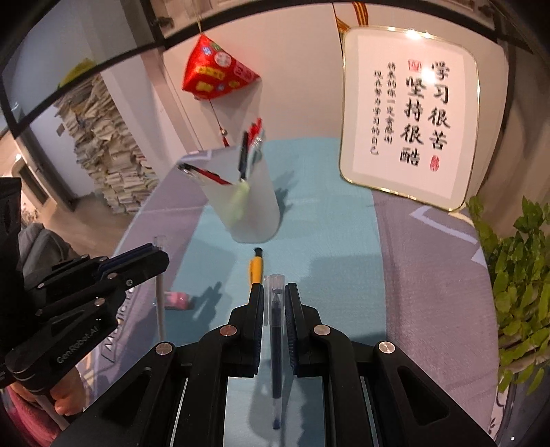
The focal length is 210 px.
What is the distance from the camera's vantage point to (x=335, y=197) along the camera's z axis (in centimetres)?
27.8

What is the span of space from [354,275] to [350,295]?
0.073ft

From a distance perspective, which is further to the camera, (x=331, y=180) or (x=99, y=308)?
(x=331, y=180)

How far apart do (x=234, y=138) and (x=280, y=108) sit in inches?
7.73

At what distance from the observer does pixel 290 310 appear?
93 millimetres

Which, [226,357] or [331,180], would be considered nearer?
[226,357]

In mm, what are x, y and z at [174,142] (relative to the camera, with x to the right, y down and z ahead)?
(-346, -324, 634)

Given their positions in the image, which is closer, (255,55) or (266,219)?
(266,219)

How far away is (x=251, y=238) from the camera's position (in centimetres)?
25.3

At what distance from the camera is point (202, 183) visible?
7.50 inches

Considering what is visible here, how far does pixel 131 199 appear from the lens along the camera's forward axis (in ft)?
3.84

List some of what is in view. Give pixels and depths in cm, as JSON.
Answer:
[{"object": "yellow utility knife", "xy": [255, 270], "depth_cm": 23.0}, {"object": "pink eraser-like block", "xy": [176, 300], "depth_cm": 22.3}, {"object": "dark blue gel pen", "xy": [275, 344], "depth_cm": 11.3}]

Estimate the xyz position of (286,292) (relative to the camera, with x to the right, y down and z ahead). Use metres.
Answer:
(0.007, 0.031, 0.111)

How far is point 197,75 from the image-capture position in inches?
14.06

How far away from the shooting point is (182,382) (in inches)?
2.39

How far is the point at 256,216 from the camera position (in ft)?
0.74

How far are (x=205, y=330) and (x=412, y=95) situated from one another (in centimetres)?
37.4

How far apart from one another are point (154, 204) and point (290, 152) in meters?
0.29
